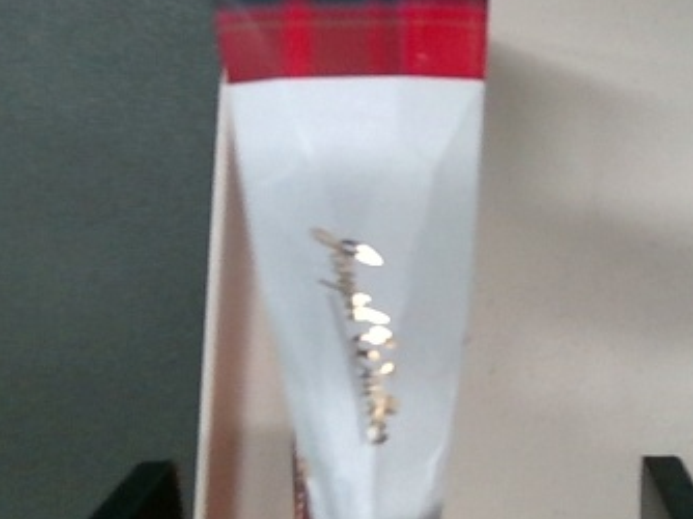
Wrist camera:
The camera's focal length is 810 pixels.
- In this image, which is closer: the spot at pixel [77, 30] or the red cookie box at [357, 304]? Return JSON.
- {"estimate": "red cookie box at [357, 304]"}
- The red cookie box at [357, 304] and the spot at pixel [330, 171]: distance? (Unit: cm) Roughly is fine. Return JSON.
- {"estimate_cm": 2}
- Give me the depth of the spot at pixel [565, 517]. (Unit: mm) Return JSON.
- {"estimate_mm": 228}
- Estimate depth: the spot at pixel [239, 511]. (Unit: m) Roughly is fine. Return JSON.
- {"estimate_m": 0.24}
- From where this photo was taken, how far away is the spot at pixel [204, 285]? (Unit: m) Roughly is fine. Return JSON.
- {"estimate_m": 0.23}
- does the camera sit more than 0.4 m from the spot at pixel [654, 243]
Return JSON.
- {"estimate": false}
